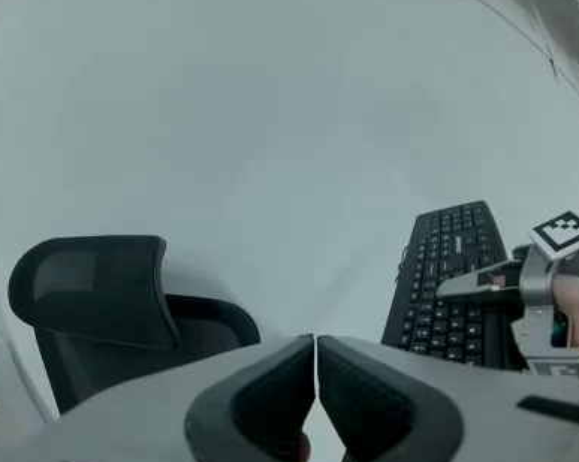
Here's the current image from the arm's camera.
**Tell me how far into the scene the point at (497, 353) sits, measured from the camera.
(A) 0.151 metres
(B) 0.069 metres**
(A)

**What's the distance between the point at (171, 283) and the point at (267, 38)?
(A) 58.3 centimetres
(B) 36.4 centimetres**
(A)

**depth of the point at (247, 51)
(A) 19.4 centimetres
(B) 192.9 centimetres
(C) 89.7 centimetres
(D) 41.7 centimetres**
(D)

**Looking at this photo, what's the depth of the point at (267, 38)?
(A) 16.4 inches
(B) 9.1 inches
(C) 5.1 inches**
(A)

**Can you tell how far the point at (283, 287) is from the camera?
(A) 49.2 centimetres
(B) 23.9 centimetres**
(A)

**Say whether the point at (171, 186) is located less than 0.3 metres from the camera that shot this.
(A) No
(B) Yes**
(A)

